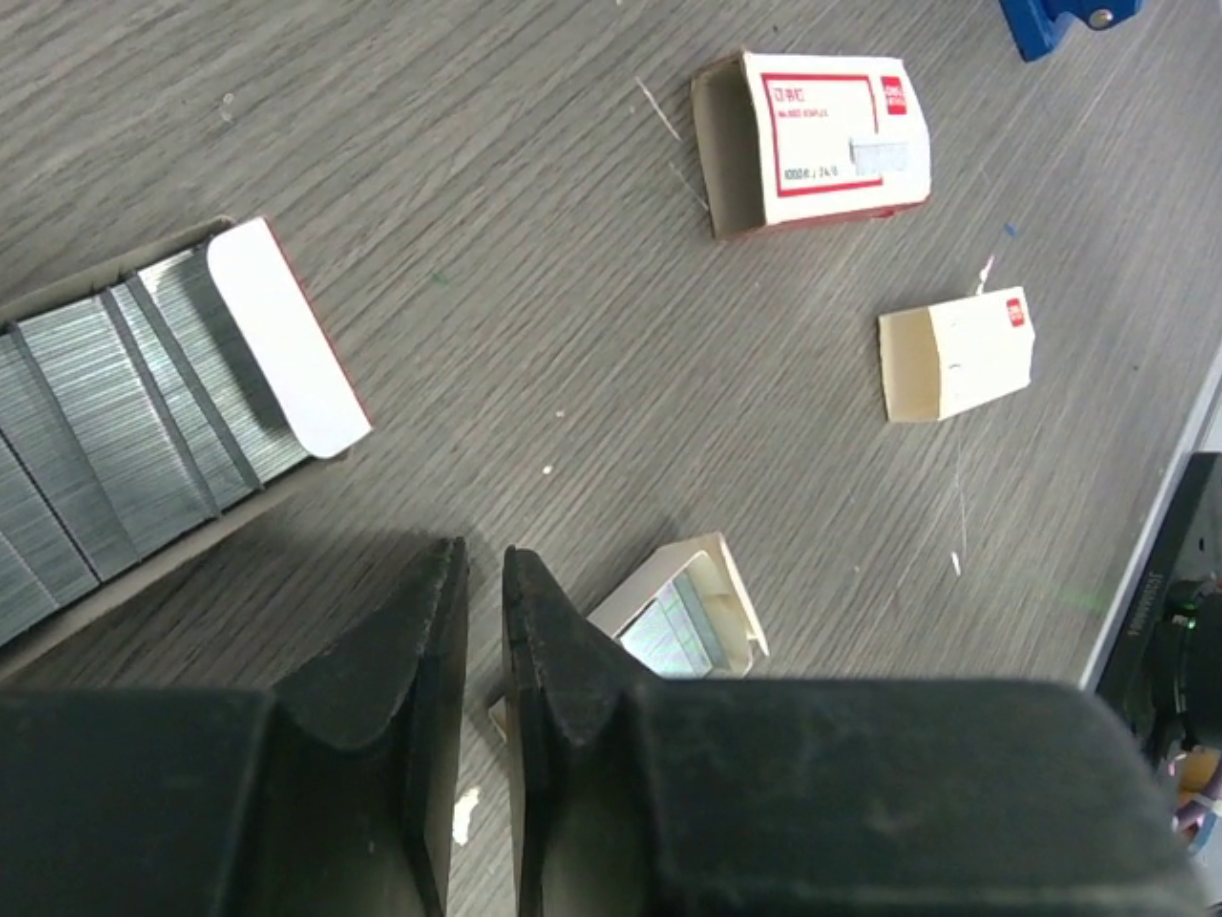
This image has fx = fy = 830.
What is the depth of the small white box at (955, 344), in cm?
23.8
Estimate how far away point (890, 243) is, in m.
0.235
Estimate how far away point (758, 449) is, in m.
0.202
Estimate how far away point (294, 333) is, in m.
0.119
